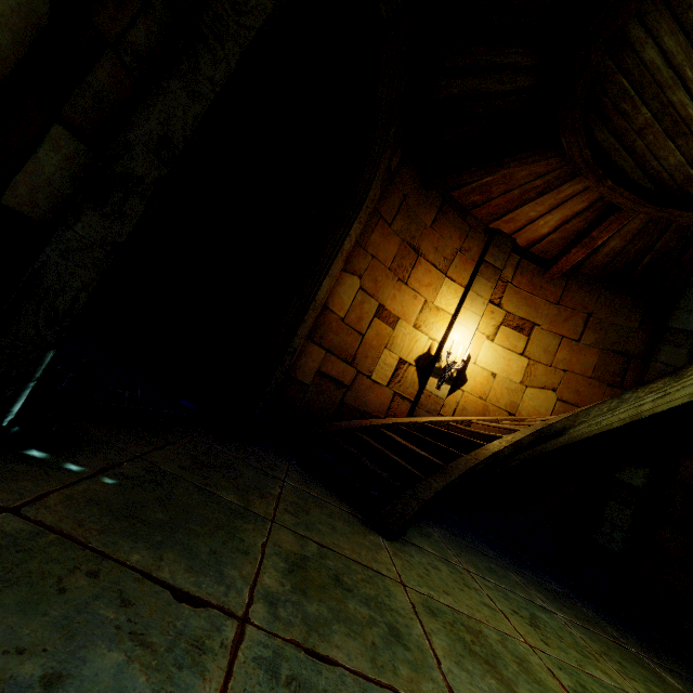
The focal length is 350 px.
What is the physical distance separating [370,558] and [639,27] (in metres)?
5.42

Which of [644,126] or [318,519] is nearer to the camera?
[318,519]

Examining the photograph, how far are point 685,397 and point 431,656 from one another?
4.31m

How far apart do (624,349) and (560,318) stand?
1220mm

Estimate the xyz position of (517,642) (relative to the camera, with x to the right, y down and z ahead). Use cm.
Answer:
(131, 228, 266)

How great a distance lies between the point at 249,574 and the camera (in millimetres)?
1873

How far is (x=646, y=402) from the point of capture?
421cm

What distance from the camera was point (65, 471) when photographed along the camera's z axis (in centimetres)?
197

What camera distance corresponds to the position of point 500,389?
7.00 meters

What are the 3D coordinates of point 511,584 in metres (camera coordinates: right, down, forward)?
(1.98, 2.85, 4.15)

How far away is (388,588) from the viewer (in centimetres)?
250

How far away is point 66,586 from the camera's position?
1.28 metres

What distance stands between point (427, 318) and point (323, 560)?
17.1 feet

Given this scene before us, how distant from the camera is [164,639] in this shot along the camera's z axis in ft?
4.13

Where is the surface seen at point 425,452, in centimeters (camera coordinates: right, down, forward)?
(119, 159, 523)

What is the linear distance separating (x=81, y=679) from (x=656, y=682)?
4911mm

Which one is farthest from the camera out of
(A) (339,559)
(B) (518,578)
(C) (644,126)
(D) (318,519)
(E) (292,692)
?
(B) (518,578)

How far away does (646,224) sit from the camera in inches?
217

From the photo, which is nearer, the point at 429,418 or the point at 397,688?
the point at 397,688

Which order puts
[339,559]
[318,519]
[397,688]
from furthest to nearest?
[318,519]
[339,559]
[397,688]

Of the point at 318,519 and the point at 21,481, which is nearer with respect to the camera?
the point at 21,481

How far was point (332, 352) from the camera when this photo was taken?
19.6ft

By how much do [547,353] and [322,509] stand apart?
582 cm
